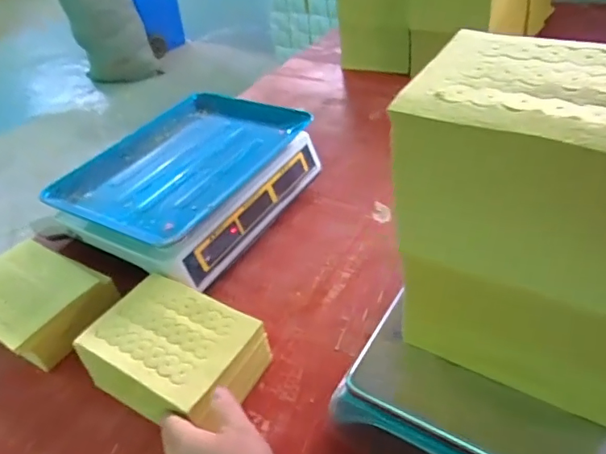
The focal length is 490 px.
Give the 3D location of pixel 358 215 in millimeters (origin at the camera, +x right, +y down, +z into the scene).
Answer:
(80, -17, 706)

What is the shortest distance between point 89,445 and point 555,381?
427 millimetres

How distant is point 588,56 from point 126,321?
456 mm

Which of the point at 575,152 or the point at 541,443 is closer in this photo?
the point at 575,152

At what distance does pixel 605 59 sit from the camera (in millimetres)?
284

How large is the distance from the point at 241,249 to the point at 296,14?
94.35 inches

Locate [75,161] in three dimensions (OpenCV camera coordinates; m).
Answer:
(-1.060, -0.306, 2.274)

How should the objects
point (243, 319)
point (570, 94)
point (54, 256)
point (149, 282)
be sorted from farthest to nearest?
point (54, 256)
point (149, 282)
point (243, 319)
point (570, 94)

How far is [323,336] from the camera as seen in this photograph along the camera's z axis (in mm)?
543

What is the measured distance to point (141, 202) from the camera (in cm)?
61.0

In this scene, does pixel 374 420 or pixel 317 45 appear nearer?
pixel 374 420

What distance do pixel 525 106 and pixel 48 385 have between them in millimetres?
544

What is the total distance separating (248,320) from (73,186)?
1.079 ft

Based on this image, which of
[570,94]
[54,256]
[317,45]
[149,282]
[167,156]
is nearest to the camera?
[570,94]

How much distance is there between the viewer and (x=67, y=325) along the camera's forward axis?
553mm

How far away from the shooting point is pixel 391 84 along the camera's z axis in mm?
1021

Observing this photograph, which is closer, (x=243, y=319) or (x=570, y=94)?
(x=570, y=94)

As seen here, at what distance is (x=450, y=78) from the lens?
0.294 metres

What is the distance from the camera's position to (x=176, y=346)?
47.4 centimetres

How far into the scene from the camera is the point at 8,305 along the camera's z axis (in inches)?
22.06

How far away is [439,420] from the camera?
0.384 m

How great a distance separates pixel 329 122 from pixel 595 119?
2.228 ft

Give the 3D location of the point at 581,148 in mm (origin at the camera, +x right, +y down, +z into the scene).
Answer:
(135, -38, 236)
